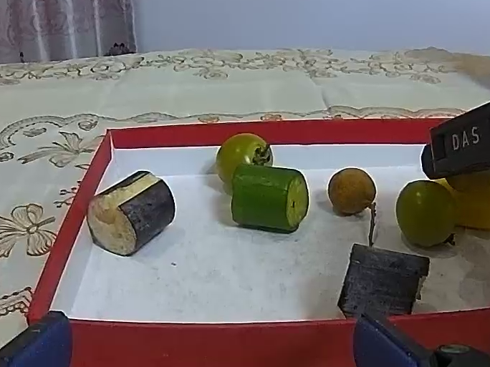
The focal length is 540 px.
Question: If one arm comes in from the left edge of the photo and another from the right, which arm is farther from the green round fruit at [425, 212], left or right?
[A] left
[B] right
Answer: A

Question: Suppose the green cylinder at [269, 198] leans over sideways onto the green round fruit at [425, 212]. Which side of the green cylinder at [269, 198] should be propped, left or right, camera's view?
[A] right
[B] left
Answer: A

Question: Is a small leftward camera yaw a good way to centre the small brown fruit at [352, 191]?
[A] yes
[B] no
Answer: B

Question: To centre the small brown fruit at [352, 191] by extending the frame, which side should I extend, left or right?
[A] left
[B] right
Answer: B

